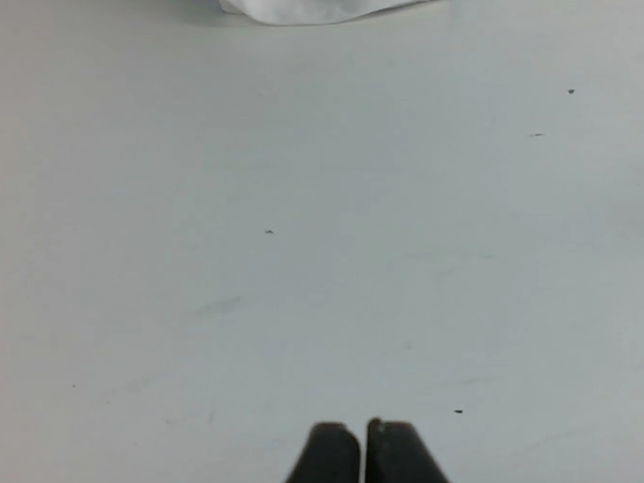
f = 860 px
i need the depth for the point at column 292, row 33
53.2 cm.
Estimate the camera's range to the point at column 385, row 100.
45.7 cm.
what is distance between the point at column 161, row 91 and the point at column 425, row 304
22.8 cm.
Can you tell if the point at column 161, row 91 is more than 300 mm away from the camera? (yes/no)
Yes.
